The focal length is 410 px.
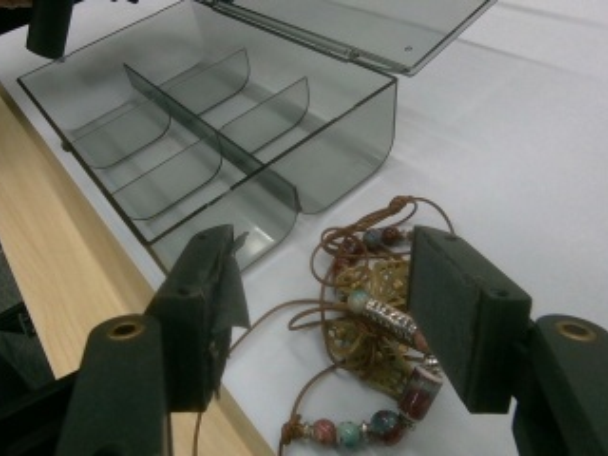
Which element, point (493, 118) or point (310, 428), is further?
point (493, 118)

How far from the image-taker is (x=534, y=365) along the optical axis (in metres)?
0.063

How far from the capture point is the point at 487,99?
0.227 meters

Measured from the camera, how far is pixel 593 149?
19.3cm

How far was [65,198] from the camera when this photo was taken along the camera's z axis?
25.7cm

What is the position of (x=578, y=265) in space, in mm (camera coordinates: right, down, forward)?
(102, 14, 158)

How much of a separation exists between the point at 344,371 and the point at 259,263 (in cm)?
5.9

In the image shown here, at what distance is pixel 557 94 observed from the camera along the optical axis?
222 millimetres

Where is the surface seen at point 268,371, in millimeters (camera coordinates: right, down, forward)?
(-13, 51, 147)

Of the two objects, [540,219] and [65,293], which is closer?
[540,219]

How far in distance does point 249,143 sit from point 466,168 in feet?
0.357

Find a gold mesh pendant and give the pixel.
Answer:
[371, 329]

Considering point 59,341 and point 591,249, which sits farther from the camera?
point 59,341

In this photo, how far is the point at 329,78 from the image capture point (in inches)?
8.15

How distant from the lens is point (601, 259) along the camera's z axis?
0.158 metres

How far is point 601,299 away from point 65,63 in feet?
0.956

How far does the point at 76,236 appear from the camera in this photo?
232 mm

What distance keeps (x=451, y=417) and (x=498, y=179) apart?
0.356 ft
